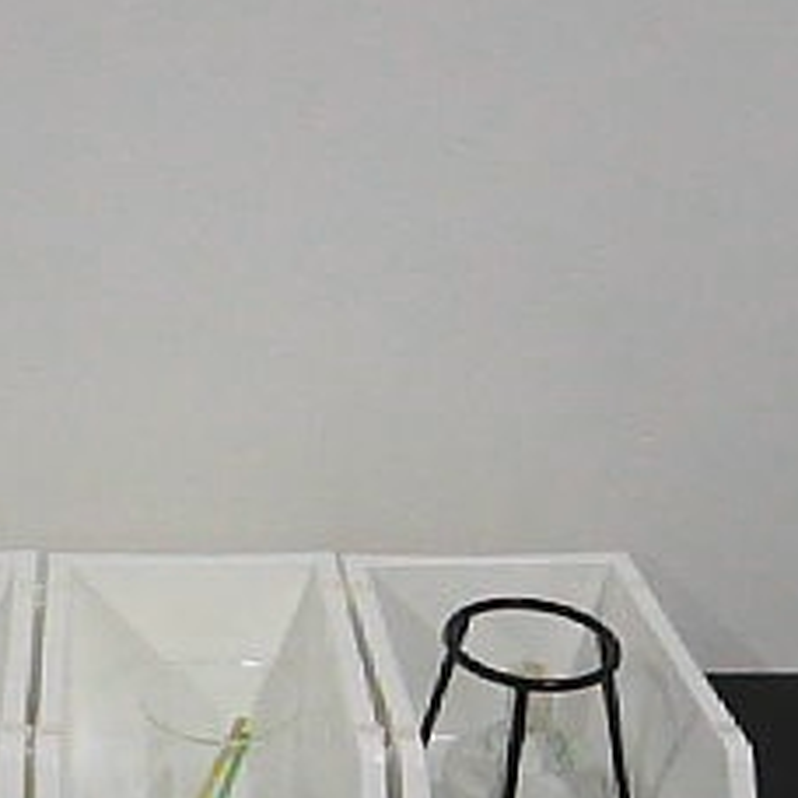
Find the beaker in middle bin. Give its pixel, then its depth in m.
(211, 733), 0.938 m
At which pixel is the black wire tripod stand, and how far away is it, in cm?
(453, 635), 92.1 cm
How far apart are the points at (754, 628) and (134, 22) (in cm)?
50.4
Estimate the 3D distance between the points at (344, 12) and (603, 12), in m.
0.13
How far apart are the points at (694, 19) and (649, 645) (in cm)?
31.9
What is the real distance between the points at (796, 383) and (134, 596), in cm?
38.7
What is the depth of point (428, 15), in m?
0.87
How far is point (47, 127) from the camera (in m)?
0.89
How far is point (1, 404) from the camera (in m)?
0.95
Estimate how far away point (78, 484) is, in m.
0.97
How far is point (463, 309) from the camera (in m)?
0.93
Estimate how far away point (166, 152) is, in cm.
89.5
